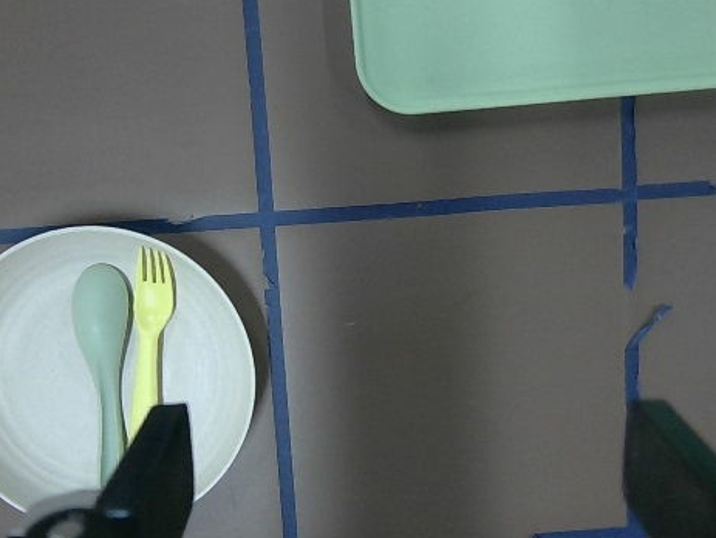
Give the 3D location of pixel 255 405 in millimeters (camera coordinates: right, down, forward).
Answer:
(-69, 93, 495)

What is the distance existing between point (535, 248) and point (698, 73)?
0.153 m

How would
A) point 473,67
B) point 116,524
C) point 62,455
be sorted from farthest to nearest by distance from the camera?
point 62,455 > point 473,67 > point 116,524

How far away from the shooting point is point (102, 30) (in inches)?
17.73

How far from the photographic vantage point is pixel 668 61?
46.2cm

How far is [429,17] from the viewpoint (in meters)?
0.454

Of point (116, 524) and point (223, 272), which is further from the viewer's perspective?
point (223, 272)

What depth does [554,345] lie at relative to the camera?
49.2 centimetres

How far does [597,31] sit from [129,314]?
1.171 feet

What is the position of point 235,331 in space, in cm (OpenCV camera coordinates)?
(-8.0, 4.1, 47.6)

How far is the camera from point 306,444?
49.8 cm

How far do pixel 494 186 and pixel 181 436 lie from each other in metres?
0.368

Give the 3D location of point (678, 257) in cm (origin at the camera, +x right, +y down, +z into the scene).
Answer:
(21.4, -0.8, 48.5)

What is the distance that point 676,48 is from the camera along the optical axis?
46.1 cm

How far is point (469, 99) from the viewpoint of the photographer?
18.11 inches

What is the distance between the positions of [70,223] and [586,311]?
13.67 inches

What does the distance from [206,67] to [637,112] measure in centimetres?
28.0

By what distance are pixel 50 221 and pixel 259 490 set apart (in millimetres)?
228

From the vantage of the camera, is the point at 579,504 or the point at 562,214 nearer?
the point at 562,214

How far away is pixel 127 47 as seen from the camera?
1.485 feet

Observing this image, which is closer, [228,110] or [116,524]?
[116,524]

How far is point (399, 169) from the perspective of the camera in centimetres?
47.0

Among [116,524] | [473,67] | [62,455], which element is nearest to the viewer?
[116,524]
